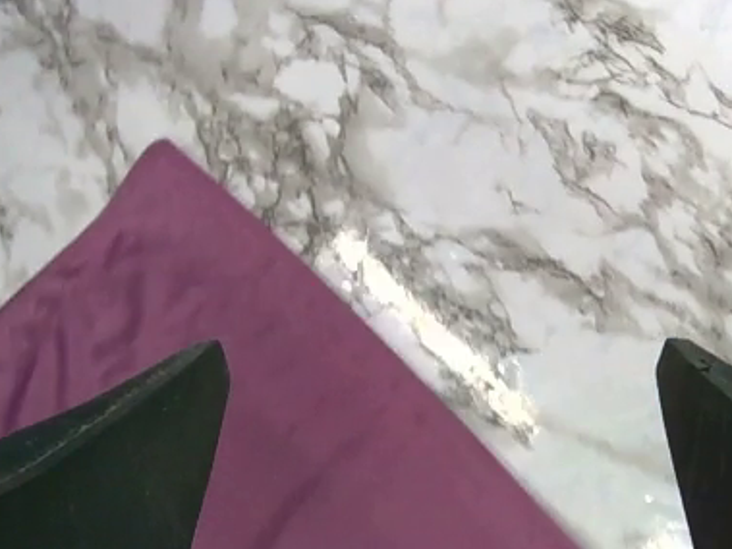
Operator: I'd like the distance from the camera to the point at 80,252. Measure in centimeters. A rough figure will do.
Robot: 56 cm.
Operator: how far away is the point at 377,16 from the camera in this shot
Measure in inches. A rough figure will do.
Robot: 22 in.
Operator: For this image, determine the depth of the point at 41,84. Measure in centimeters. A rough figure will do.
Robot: 61 cm.
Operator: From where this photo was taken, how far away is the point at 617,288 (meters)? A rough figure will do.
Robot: 0.45 m.
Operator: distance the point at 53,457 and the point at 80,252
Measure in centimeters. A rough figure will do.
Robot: 49 cm.
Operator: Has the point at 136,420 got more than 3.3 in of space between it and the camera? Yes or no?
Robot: Yes.
